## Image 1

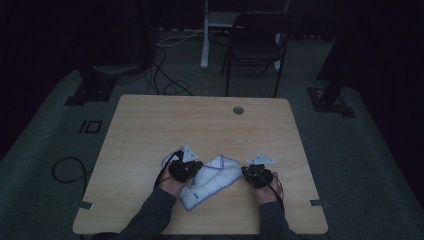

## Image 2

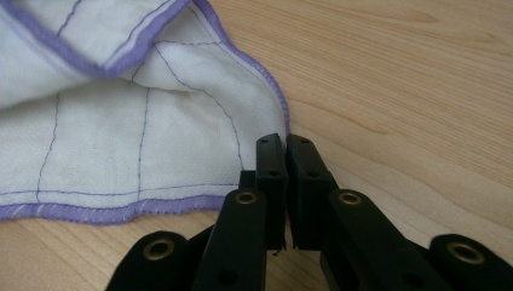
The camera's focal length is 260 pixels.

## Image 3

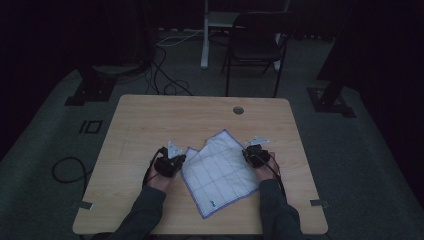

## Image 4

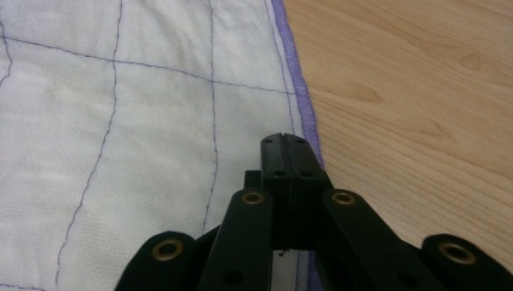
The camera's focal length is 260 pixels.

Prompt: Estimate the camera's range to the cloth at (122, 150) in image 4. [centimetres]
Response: about 11.2 centimetres

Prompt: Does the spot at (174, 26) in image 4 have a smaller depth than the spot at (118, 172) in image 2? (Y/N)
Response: N

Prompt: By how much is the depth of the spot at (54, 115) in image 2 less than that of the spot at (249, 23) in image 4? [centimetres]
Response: 4.2 centimetres

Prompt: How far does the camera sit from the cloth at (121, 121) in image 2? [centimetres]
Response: about 11.0 centimetres

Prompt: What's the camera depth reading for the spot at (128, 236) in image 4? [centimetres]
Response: about 9.9 centimetres

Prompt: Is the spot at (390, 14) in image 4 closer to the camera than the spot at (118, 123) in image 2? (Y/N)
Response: N

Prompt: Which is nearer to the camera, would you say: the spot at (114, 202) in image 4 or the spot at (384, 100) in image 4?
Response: the spot at (114, 202) in image 4

